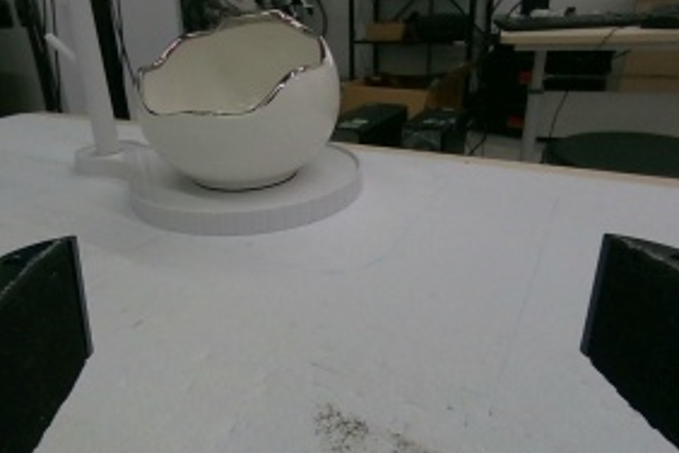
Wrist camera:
- From the camera, how far is the bowl?
- roughly 38.8 centimetres
- For a two-finger grasp, how wide is the bowl?
- roughly 12.1 centimetres
